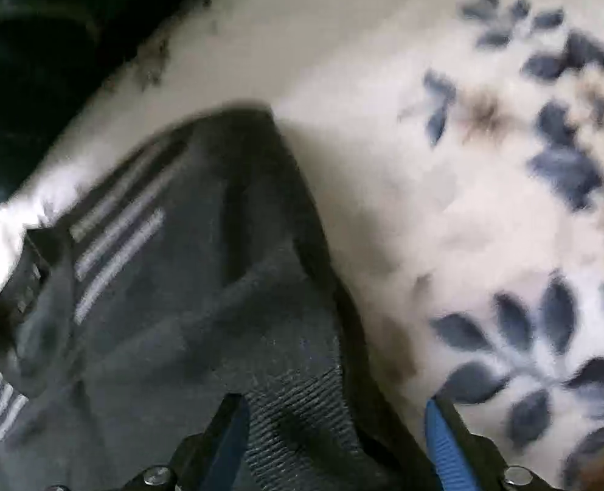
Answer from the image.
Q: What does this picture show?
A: A dark garment with pale stripes lies on a cream fabric with a leaf and flower pattern, with gripper fingers at the bottom edge.
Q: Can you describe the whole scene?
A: A dark grey garment with three light stripes and a ribbed section is spread over a pale, patterned fabric. The fabric is printed with dark leaves and small brownish flowers. Two gripper fingers with blue parts reach in from the bottom, and another dark area fills the top left corner.
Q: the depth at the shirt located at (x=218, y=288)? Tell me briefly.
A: That's 15.9cm.
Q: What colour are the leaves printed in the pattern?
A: Dark blue-grey
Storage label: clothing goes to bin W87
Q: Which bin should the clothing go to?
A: The clothing should go to bin W87.
